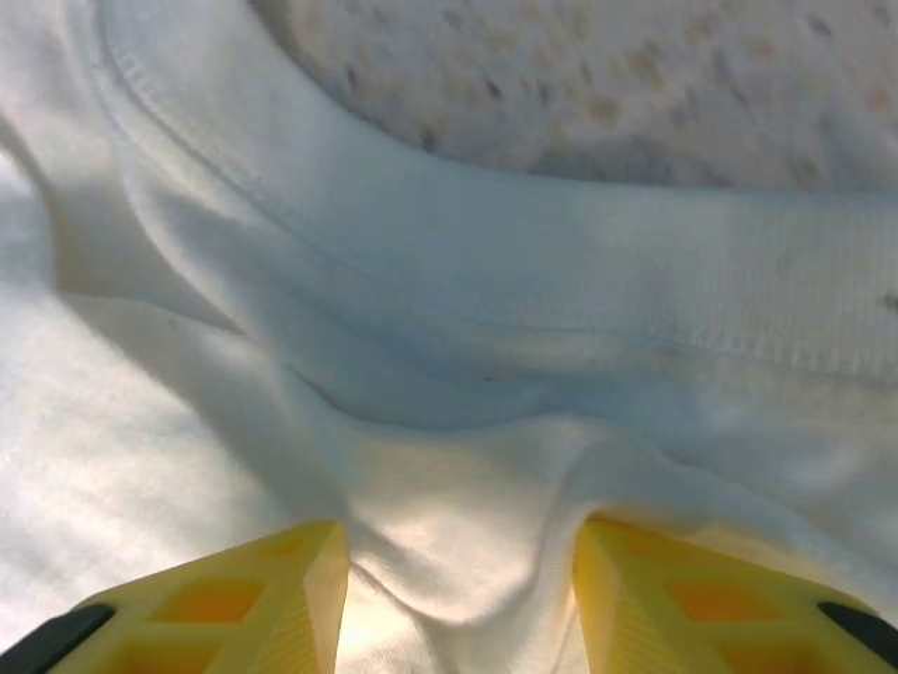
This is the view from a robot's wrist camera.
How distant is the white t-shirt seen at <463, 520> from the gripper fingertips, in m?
Estimated at 0.005m.
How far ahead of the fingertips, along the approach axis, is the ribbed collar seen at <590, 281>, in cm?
1.1cm.
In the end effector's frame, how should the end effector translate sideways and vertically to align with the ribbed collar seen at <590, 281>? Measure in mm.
The gripper should go 20mm right and 44mm up.
